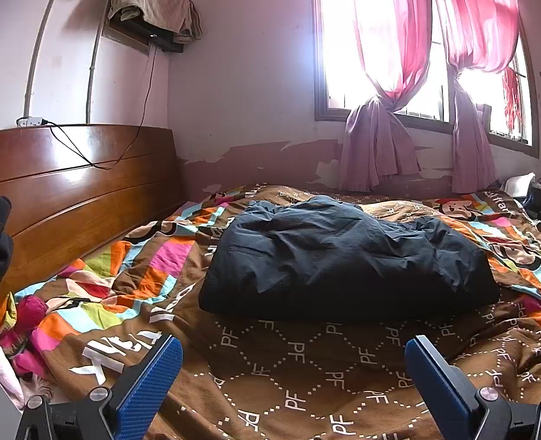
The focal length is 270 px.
How much farther from the viewer is the surface at <440, 197> than the patterned quilt at <298, 398>? (Unit: centimeters) Tell me briefly.
Answer:
118.1 cm.
What's the distance to the surface at <348, 235> from the camera position? (Unit: centimeters) Tell me briefly.
Answer:
About 43.5 cm from the camera.
What's the distance from my viewpoint to the surface at <130, 106>? (Unit: centimeters) Tell me briefly.
Answer:
122.0 cm from the camera.
Guess how far the surface at <345, 289> is from the lens. (Unit: centimeters) Tell me briefly.
Answer:
About 36.3 cm.
distance from camera to the surface at <232, 92>? (Unit: centimeters) Tell me briefly.
Answer:
About 156.9 cm from the camera.
Compared with the surface at <228, 390>, is the surface at <500, 178> closer to the camera? (Y/N)
Answer:
N
Compute the norm of the vector from the patterned quilt at <298, 398> to the surface at <130, 106>. (Unit: centimeters) Tell me briefly.
Answer:
About 149.8 cm, straight-line.
